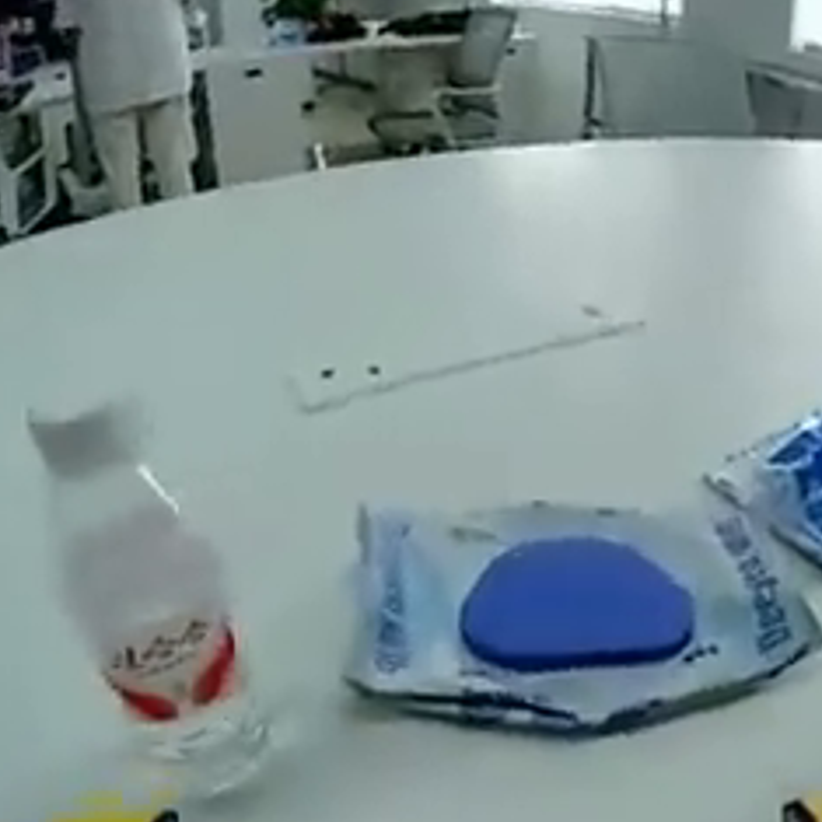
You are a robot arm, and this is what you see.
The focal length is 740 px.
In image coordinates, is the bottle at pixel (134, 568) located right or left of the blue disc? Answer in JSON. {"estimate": "left"}
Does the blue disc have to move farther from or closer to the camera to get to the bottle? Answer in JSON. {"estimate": "closer"}
